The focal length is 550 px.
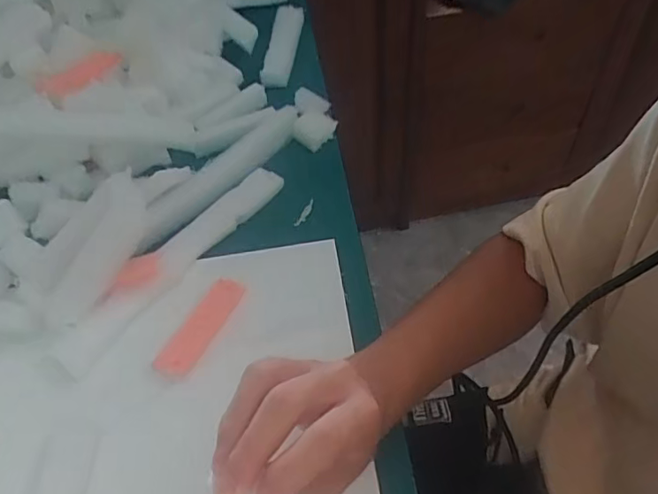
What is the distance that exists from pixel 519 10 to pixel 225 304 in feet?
2.832

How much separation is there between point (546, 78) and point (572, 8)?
0.148 metres

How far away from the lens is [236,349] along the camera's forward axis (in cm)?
41.5

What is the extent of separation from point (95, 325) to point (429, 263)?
105.7 centimetres

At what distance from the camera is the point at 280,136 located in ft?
1.781

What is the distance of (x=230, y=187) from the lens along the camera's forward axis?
519mm

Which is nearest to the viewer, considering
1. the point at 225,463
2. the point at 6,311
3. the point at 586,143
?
the point at 225,463

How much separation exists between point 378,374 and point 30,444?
9.71 inches

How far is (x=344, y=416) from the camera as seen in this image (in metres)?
0.249

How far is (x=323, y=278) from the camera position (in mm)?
456

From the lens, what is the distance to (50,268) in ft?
1.414

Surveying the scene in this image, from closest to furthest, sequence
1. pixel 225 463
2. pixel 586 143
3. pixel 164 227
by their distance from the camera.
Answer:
pixel 225 463 → pixel 164 227 → pixel 586 143

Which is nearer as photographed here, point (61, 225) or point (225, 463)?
point (225, 463)

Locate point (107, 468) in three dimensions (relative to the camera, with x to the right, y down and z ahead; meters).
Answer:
(-0.149, 0.149, 0.368)

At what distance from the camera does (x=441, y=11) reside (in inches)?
38.08

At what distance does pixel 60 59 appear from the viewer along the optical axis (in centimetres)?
55.9

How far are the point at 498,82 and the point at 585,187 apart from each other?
2.590 ft

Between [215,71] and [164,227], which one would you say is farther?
[215,71]

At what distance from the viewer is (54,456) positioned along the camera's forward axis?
37.2 cm

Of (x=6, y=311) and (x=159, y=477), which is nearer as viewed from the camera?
(x=159, y=477)

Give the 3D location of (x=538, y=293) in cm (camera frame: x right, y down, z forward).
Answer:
(16.3, 3.6, 42.7)

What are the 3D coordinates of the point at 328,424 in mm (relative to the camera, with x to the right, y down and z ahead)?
(0, 79, 244)

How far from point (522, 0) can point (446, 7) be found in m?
0.152
